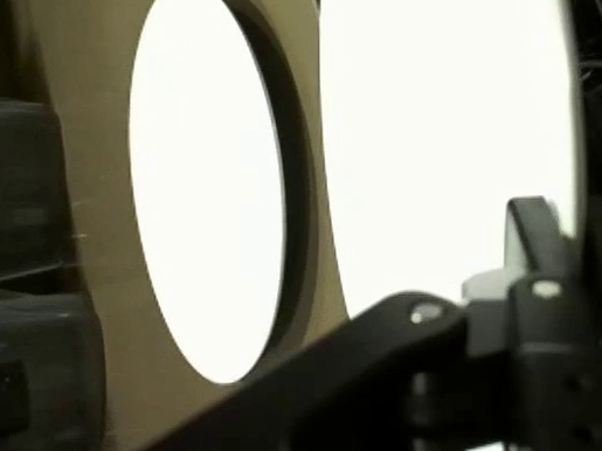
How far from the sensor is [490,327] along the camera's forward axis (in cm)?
12.0

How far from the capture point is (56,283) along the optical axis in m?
0.82

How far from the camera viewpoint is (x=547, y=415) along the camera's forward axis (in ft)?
0.30

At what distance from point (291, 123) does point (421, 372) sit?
258 mm

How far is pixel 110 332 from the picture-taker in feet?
2.30

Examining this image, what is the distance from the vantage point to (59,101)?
77.5 cm

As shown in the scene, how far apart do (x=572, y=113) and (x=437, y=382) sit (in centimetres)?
5.7

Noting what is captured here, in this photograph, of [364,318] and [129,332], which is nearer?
[364,318]

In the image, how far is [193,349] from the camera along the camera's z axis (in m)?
0.46

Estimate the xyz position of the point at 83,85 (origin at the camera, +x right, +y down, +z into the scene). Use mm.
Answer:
(-166, -109, 686)

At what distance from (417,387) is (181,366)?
1.460 feet

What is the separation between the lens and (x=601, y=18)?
1.812 ft

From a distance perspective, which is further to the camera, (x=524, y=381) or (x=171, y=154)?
(x=171, y=154)

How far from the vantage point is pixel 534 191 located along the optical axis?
162 millimetres

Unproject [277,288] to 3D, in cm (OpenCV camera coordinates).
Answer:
(-0.9, 2.6, 36.8)

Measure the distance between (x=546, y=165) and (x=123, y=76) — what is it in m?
0.47

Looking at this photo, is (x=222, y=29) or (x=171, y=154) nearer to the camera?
(x=222, y=29)
